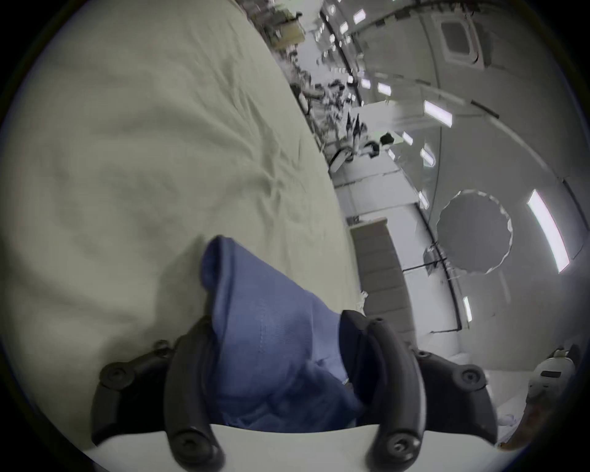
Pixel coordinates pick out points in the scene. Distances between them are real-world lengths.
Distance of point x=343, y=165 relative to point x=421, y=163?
I'd say 6.3 m.

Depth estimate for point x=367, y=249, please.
I'd say 1.3 m.

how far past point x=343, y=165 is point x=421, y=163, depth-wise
By about 2.8 m.

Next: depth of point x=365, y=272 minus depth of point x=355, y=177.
Approximately -2.4 m.

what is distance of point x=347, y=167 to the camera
Roughly 4.0 m.

